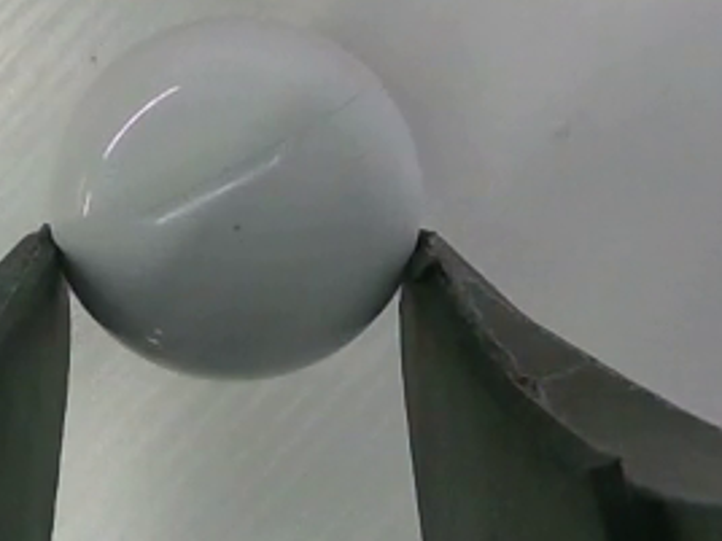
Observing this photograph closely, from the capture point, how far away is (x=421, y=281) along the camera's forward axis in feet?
0.43

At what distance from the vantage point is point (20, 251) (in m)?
0.13

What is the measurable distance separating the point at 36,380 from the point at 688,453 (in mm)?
66

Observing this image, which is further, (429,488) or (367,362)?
(367,362)

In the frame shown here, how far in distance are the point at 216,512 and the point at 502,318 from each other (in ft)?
0.32

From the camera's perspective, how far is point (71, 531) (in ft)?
0.62

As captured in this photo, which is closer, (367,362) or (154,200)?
(154,200)

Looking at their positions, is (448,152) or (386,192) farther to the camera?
(448,152)

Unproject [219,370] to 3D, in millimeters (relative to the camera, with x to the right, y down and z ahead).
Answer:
(-19, 13, 139)

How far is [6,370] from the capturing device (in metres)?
0.10

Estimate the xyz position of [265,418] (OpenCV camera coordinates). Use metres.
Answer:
(-0.017, 0.026, 0.189)

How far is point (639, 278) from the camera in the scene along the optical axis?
19.2 centimetres

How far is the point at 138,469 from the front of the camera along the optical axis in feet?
0.62

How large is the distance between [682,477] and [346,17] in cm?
12.5

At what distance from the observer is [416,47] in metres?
0.18

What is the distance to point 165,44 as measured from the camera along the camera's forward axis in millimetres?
130

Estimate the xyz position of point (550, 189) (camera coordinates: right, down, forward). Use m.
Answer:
(0.033, -0.015, 0.188)

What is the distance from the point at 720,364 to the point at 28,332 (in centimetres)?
13.2

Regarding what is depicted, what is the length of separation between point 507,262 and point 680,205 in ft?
0.10

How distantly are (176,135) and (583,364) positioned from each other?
56mm

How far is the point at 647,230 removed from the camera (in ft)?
0.62
